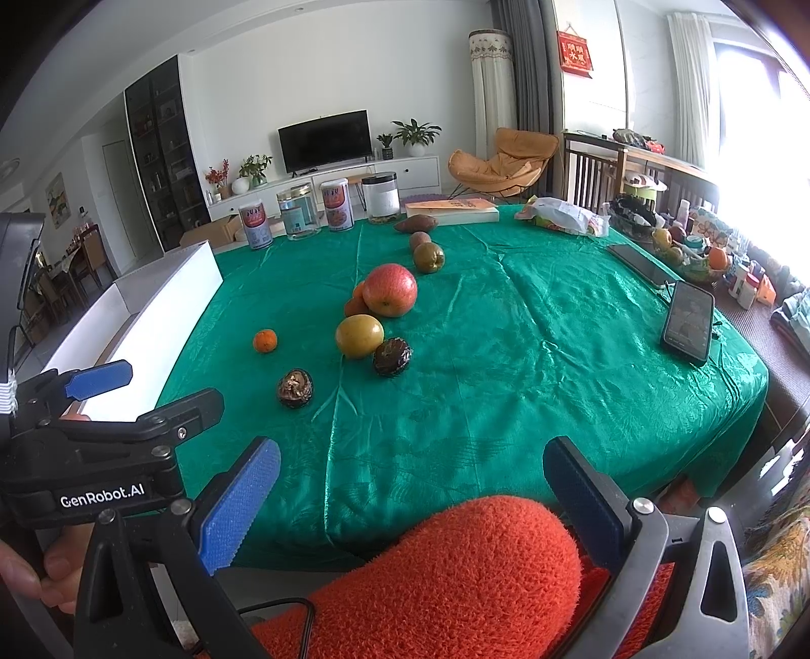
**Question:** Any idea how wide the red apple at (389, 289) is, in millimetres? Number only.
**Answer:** 65

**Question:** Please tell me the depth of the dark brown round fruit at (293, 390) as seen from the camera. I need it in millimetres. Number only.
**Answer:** 283

